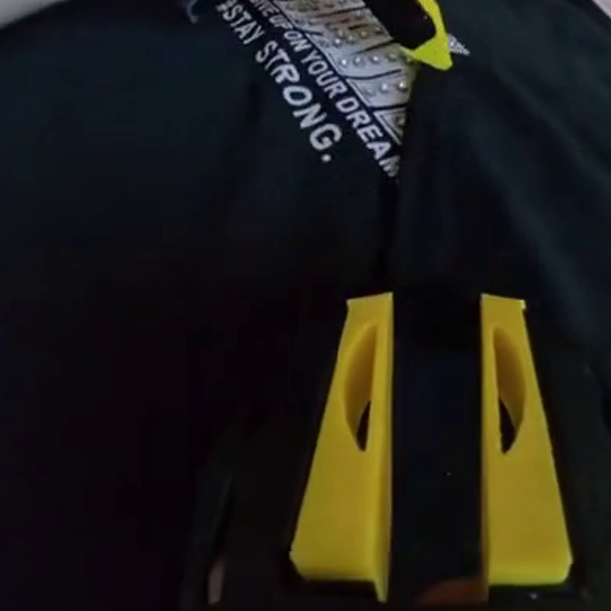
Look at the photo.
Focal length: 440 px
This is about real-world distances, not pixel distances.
The spot at <76, 237> and the spot at <264, 294> are 10.3 cm apart.
Looking through the camera, the spot at <264, 294> is about 19.1 cm away.
The spot at <76, 237> is at a depth of 21.1 cm.
The camera sees the spot at <95, 150> at a depth of 23.7 cm.
